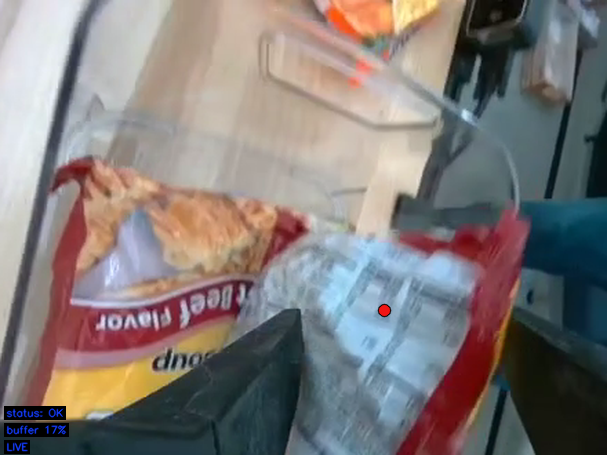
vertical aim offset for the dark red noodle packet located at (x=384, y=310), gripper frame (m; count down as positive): -0.010
